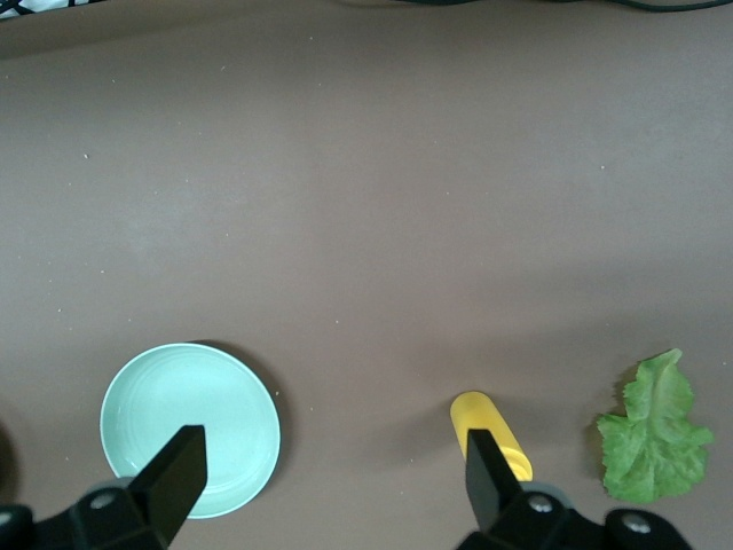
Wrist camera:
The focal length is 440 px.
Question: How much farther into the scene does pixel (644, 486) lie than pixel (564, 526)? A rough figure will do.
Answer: 372 millimetres

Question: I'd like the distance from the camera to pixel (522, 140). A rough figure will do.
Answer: 452 millimetres

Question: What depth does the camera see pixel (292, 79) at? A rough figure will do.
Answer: 458 millimetres

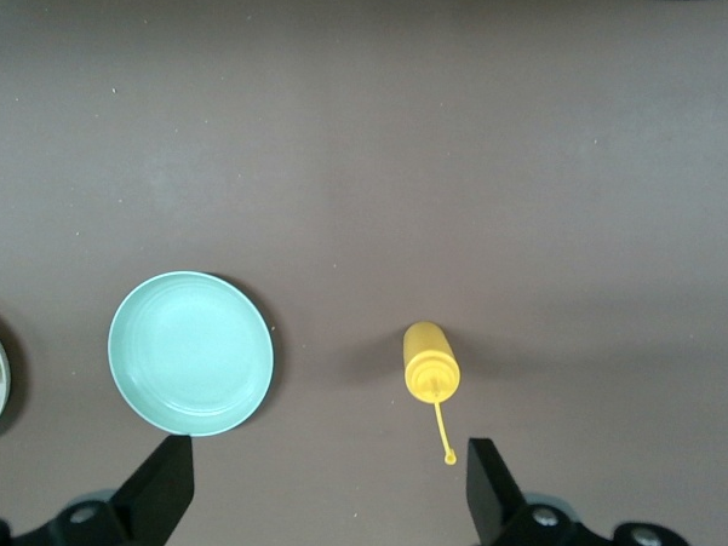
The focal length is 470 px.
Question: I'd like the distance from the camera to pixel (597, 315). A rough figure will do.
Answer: 529 millimetres

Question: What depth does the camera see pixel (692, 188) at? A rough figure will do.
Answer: 506 millimetres

